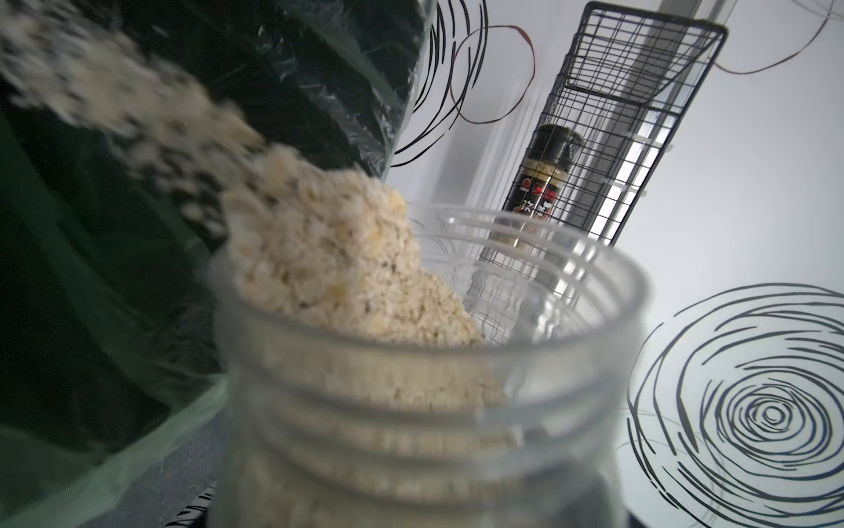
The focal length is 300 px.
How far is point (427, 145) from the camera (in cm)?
45.7
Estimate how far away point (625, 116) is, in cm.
33.4
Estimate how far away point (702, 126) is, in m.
0.34
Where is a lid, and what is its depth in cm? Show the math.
Pixel: (555, 144)
Endpoints: (533, 137), (576, 153)
Apparent span = √((576 − 533)² + (153 − 137)²) = 46 px
Real span ≈ 3.7 cm
Depth = focal length × real span / apparent span = 300 × 3.7 / 46 = 24.1 cm
